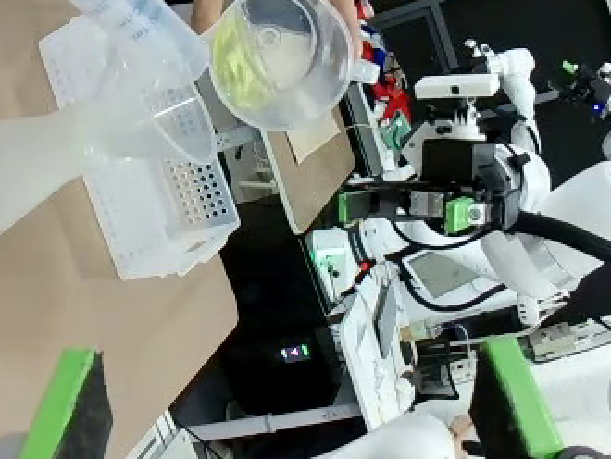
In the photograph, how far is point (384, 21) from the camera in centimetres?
460.2

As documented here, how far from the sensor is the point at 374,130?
359.0cm

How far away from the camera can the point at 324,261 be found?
1904 mm

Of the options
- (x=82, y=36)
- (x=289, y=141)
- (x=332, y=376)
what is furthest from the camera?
(x=332, y=376)

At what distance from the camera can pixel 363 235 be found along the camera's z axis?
6.151 ft

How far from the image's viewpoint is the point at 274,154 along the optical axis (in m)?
1.722

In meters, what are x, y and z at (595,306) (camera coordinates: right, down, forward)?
(2.150, 0.599, 4.659)

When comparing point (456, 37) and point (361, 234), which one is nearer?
point (361, 234)

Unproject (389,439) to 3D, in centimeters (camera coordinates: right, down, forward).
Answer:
(10.6, 26.5, 81.2)

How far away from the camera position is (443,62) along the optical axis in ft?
15.078

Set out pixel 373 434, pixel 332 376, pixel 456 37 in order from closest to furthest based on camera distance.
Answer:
pixel 373 434
pixel 332 376
pixel 456 37

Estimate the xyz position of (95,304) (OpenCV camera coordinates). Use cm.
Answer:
(-20.5, 7.5, 63.2)

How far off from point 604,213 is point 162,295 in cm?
49.3

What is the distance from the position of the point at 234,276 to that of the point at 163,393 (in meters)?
1.241

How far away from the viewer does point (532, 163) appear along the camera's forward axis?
0.670 meters

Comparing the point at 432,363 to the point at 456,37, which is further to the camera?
the point at 456,37

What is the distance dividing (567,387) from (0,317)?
426.2 centimetres

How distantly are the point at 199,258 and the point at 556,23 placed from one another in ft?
14.462

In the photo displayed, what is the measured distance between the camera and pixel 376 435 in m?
0.833

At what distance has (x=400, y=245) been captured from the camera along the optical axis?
1872mm

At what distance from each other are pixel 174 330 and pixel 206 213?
0.558ft

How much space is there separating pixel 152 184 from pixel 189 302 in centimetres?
15.4

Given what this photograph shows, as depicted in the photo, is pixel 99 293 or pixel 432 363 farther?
pixel 432 363
